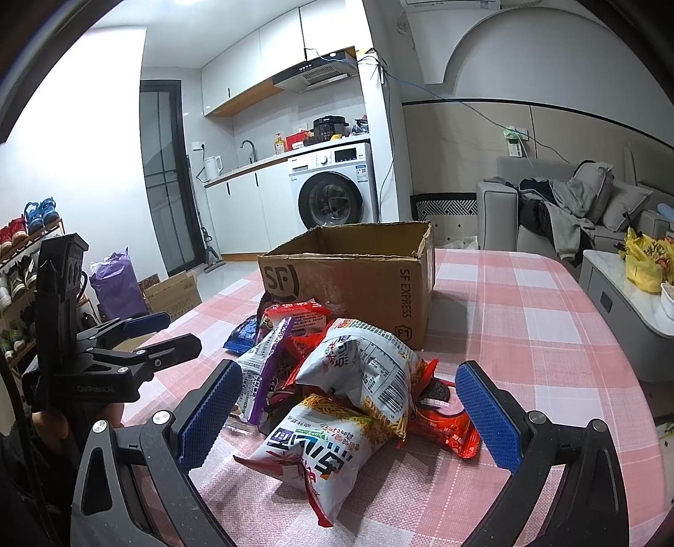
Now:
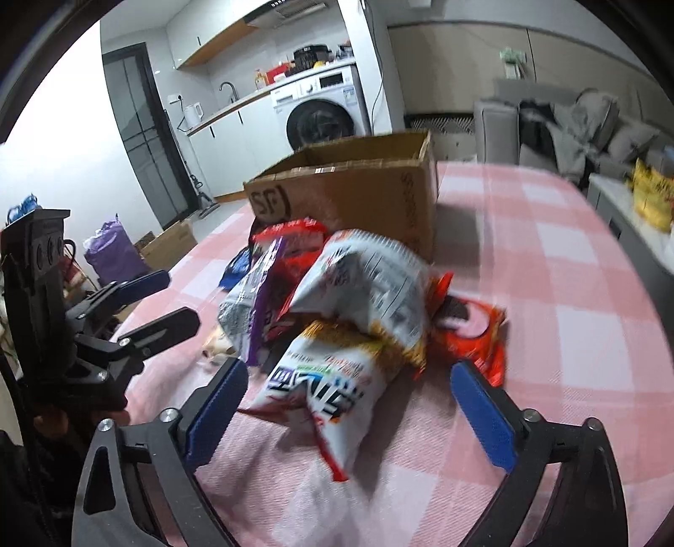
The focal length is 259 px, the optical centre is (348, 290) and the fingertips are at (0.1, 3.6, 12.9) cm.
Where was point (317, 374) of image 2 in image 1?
[313, 438]
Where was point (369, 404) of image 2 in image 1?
[355, 467]
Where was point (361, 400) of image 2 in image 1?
[349, 462]
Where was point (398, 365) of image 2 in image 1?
[383, 437]
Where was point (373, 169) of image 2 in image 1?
[376, 262]
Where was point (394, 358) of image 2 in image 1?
[381, 432]
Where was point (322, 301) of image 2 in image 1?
[323, 378]
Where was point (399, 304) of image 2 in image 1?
[388, 385]
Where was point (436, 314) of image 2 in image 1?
[420, 395]
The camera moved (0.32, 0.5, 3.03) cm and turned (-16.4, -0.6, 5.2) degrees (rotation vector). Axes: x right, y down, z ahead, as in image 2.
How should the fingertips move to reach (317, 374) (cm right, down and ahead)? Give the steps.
Same point in image 1: (313, 438)
Lens distortion: too large to triangulate
Depth by eye ~ 13.8 cm
Right of the camera ~ -1.7 cm
Down from the camera ~ 4.7 cm
From the fingertips = (right, down, depth) - fingertips = (-1.7, 4.7, 13.8) - (0.1, 3.6, 12.9) = (-1.8, 1.1, 0.9) cm
Between the fingers? maybe
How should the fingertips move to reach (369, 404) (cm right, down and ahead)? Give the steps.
Same point in image 1: (355, 467)
Lens distortion: too large to triangulate
Depth by eye ~ 14.5 cm
Right of the camera ~ 1.3 cm
Down from the camera ~ 6.9 cm
From the fingertips = (right, down, depth) - fingertips = (1.3, 6.9, 14.5) - (0.1, 3.6, 12.9) = (1.2, 3.3, 1.6) cm
Between the fingers? no
